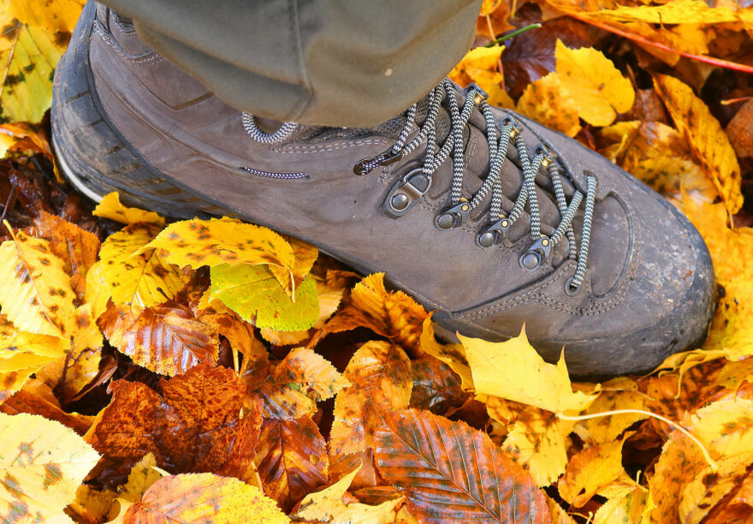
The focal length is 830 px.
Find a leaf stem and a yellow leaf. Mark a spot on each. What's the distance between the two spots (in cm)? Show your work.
Leaf stem: pixel (648, 414), depth ≈ 37.1 cm
Yellow leaf: pixel (220, 245), depth ≈ 33.9 cm
Gap across the image ≈ 20.0 cm
Depth gap = 37.1 - 33.9 = 3.2 cm
Distance = sqrt(gap across the image^2 + depth gap^2) = sqrt(20.0^2 + 3.2^2) = 20.3 cm
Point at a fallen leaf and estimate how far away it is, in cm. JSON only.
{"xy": [703, 138], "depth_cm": 44.2}
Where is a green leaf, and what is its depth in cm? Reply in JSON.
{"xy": [264, 297], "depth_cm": 34.7}
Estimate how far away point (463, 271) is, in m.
0.359
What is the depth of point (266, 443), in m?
0.347
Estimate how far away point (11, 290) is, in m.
0.351
